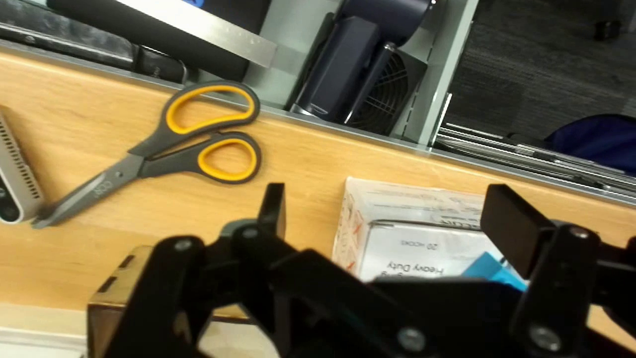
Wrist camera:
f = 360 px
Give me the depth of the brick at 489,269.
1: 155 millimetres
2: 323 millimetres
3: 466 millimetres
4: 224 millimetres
4

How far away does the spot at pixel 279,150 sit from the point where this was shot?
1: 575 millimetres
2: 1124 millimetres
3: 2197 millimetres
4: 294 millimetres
4

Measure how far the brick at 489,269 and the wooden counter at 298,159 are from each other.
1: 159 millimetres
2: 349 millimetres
1

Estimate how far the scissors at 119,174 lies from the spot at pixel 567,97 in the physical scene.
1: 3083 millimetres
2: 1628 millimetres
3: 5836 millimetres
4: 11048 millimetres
2

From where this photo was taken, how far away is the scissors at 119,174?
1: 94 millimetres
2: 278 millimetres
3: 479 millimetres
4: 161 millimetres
2

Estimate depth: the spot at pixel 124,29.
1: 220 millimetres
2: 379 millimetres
2

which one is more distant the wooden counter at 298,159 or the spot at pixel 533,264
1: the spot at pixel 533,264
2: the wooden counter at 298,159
2

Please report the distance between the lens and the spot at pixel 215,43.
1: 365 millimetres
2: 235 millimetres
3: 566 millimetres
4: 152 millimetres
1

